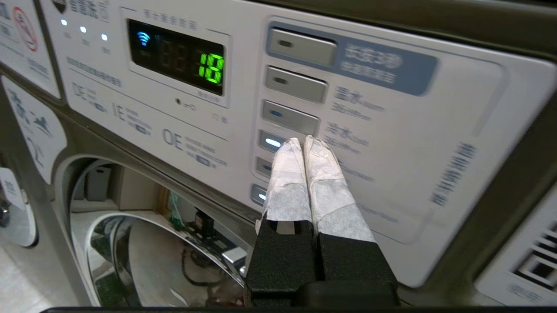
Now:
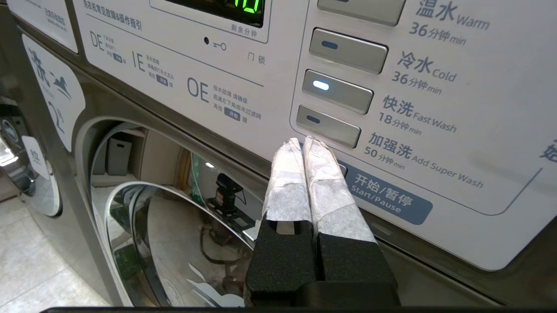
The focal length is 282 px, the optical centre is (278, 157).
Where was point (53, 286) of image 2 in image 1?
out of view
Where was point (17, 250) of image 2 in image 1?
out of view
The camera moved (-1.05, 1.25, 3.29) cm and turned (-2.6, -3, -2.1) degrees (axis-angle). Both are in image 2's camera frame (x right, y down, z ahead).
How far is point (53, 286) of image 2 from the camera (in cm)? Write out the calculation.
Same point in image 1: out of view, so can't triangulate
Depth by eye: about 92.1 cm
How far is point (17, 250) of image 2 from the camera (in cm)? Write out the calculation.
Same point in image 1: out of view, so can't triangulate
Depth by eye: about 100.3 cm
